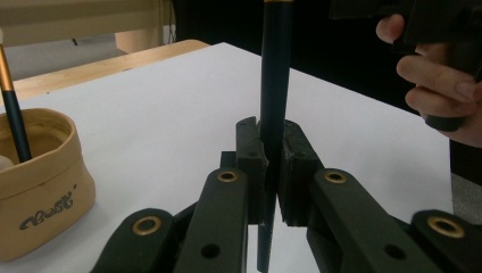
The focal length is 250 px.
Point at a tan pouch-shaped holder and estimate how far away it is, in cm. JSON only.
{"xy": [47, 189], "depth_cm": 16.3}
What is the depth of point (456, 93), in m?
0.177
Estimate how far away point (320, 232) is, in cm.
7.5
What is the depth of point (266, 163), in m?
0.081
